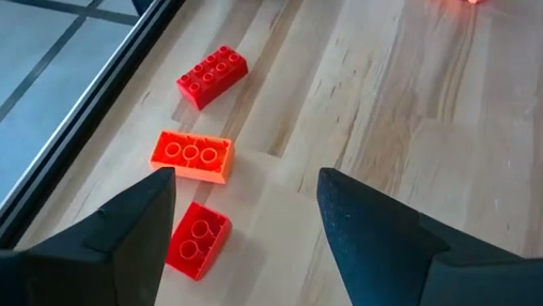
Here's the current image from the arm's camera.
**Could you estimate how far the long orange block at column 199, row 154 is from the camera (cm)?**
The long orange block at column 199, row 154 sits about 28.4 centimetres away.

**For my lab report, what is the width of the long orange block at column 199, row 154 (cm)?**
I'd put it at 3.6 centimetres.

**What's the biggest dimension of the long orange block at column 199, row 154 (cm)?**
Approximately 6.8 centimetres.

